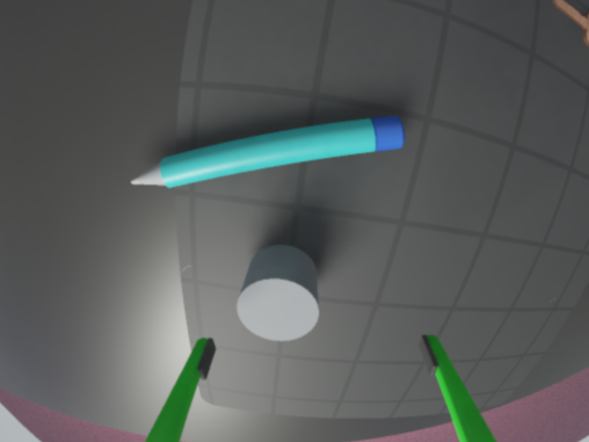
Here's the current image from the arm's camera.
Need depth of the marker at pixel (277, 150) from the camera.

115 millimetres

Estimate how far from the lens the point at (488, 33) is.

98 millimetres

From this vantage point, how far off is the cylinder at pixel (280, 294)?

123 millimetres

How far into the scene is the point at (148, 261), counting from the camera?

158 millimetres

For this image, determine the depth of the key at pixel (588, 28).

81 millimetres

Estimate, in the real 3D scene, the distance from the key at pixel (588, 28) to the cylinder at pixel (280, 294).

221 millimetres

